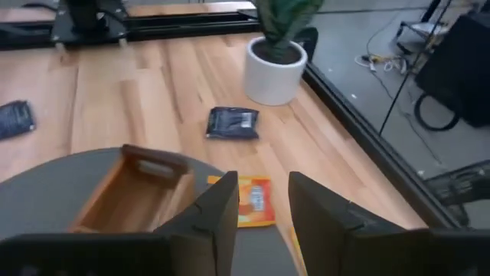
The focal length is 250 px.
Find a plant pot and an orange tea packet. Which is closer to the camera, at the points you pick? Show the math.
Plant pot: pixel (271, 79), depth ≈ 37.5 cm
Orange tea packet: pixel (256, 211), depth ≈ 27.4 cm
Depths: 27.4 < 37.5
Answer: orange tea packet
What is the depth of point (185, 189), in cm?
23.7
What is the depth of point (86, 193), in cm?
27.5
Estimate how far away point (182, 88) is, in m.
0.418
